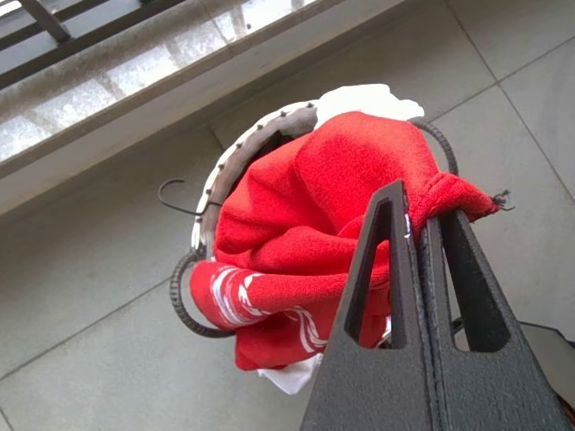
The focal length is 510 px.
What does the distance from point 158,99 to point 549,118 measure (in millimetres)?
847

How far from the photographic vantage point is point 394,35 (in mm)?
1141

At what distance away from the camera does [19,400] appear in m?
1.090

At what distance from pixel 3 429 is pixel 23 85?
67.6cm

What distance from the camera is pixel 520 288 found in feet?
3.543

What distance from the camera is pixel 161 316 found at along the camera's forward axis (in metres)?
1.115

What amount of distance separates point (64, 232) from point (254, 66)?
51.6 cm

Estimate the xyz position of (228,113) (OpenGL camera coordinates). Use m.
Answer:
(-0.125, 0.223, -1.156)

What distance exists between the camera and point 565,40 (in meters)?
1.152

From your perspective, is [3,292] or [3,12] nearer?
[3,12]

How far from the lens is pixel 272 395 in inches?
43.70

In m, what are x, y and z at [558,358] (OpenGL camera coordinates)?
(0.448, -0.238, -0.794)

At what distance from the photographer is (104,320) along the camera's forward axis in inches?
43.79

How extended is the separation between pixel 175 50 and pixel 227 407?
71.4 centimetres

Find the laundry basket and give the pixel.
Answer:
[219, 182]

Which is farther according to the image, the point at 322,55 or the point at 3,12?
the point at 322,55

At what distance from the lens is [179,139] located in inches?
45.29

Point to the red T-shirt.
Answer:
(302,229)
